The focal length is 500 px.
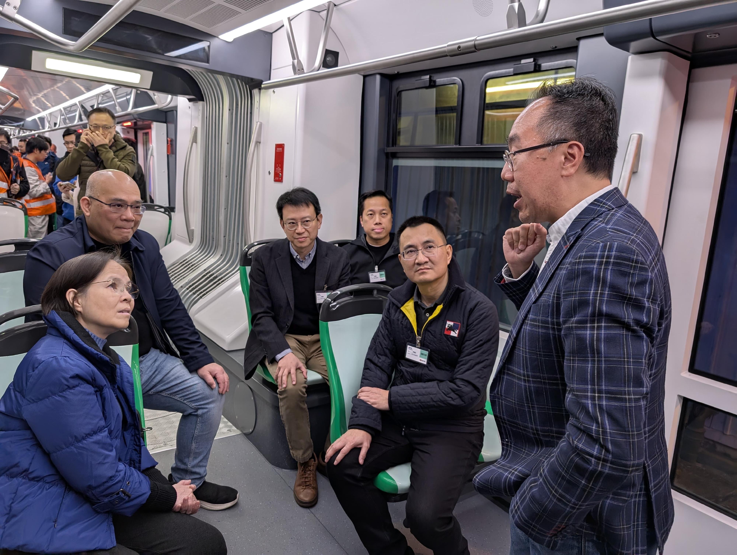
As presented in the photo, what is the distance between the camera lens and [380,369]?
248 cm

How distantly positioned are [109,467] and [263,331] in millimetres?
1503

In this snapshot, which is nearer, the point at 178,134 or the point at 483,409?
the point at 483,409

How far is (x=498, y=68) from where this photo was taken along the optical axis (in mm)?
3320

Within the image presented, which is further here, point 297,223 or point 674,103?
point 297,223

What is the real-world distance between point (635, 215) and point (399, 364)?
1568 mm

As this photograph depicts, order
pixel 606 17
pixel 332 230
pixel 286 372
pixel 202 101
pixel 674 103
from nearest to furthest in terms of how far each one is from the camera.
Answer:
1. pixel 606 17
2. pixel 674 103
3. pixel 286 372
4. pixel 332 230
5. pixel 202 101

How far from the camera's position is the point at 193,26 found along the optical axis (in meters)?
3.74

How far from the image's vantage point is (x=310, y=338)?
328cm

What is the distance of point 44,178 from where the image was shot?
23.4 ft

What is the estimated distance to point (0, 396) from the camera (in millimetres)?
1992

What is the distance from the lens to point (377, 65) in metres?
2.62

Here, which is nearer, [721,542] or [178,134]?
[721,542]

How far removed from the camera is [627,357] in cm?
96

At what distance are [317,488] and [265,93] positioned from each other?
3378mm

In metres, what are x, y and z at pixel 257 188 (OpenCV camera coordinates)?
(-1.05, -0.84, 4.72)

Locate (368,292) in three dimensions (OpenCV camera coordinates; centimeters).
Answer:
(0, 8, 280)

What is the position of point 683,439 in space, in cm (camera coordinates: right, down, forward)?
(154, 79, 245)

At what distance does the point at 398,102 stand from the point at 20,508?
11.9 ft

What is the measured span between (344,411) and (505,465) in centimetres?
137

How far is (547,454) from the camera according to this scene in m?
1.17

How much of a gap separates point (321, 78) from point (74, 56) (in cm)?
217

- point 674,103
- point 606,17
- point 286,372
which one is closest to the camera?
point 606,17
